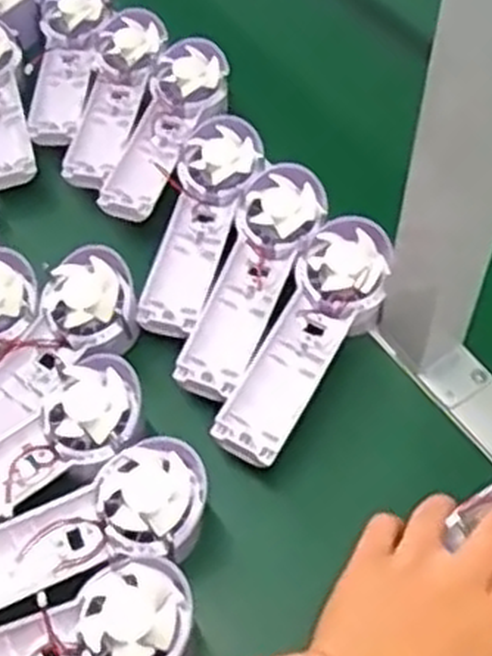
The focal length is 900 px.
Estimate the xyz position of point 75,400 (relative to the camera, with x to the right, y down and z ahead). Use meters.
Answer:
(-0.101, 0.042, 0.539)

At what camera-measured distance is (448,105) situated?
0.444 metres

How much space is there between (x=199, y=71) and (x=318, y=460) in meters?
0.318

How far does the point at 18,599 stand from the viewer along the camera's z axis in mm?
488

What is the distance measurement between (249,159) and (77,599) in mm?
320

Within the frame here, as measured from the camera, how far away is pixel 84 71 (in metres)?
0.728

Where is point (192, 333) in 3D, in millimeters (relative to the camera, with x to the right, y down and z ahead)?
(-35, 3, 587)

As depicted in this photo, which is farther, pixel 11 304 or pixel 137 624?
pixel 11 304

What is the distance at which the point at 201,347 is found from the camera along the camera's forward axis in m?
0.584

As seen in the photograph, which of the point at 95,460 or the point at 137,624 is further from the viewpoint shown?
the point at 95,460

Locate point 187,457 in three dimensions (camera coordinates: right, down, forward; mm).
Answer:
(-33, 73, 521)

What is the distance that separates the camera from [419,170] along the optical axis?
1.572 feet

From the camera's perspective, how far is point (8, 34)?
2.362 ft

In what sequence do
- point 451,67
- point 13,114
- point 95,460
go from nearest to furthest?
point 451,67
point 95,460
point 13,114

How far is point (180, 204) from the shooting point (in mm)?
644

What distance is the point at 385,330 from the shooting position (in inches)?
23.75

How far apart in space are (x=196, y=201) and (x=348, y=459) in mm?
207

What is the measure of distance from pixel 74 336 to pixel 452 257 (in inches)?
9.46

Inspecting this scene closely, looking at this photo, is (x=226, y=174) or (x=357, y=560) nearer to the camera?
(x=357, y=560)

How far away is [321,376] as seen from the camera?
57.3 cm

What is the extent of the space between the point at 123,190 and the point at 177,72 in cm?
12.9

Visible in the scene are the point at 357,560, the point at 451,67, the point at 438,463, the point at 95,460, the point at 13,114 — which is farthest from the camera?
the point at 13,114

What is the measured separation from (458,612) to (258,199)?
0.304 meters
